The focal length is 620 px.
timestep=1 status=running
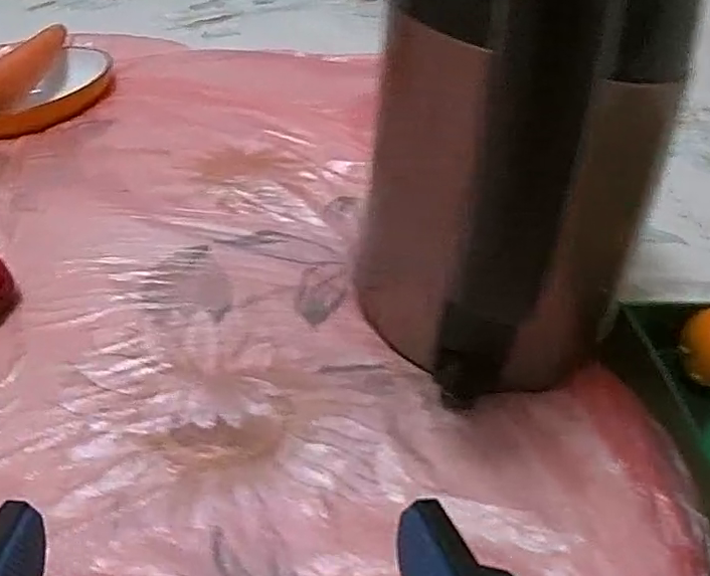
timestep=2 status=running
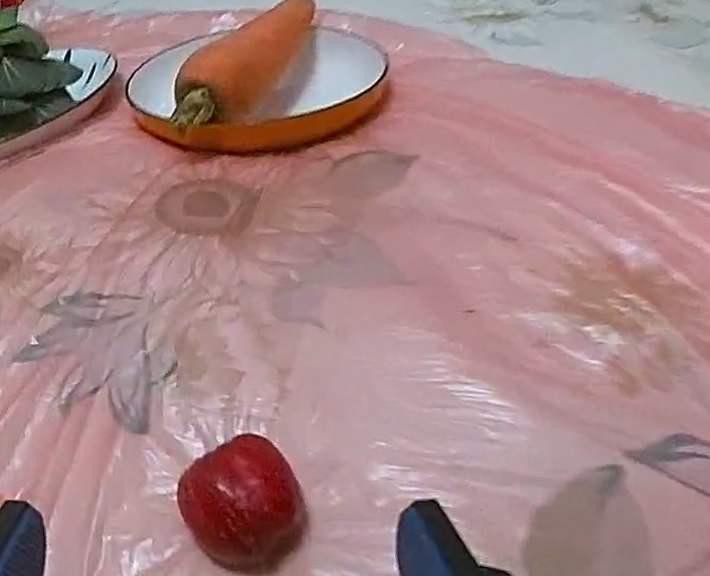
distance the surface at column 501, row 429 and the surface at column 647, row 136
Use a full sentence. The surface at column 501, row 429 and the surface at column 647, row 136 are 0.218 m apart.
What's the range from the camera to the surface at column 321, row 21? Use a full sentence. From the look of it, the surface at column 321, row 21 is 0.455 m from the camera.
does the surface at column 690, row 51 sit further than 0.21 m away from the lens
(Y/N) Y
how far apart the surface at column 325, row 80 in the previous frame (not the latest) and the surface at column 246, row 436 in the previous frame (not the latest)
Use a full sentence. The vector from the surface at column 325, row 80 in the previous frame (not the latest) to the surface at column 246, row 436 in the previous frame (not the latest) has a length of 0.317 m.
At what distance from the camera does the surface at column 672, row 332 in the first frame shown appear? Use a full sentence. From the look of it, the surface at column 672, row 332 in the first frame shown is 0.294 m from the camera.
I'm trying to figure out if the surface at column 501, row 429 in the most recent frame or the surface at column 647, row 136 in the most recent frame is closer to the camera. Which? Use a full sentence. Comparing how far the surface at column 501, row 429 in the most recent frame and the surface at column 647, row 136 in the most recent frame are from the camera, the nearer is the surface at column 501, row 429 in the most recent frame.
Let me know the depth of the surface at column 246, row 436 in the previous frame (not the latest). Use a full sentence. The picture puts the surface at column 246, row 436 in the previous frame (not the latest) at a depth of 0.232 m.
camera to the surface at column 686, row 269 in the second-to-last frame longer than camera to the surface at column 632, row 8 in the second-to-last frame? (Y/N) Y
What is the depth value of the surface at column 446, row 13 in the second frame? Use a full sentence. The scene depth at the surface at column 446, row 13 in the second frame is 0.514 m.
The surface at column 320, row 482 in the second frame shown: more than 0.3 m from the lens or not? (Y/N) N
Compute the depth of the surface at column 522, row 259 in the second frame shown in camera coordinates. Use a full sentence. The z-distance from the camera to the surface at column 522, row 259 in the second frame shown is 0.259 m.
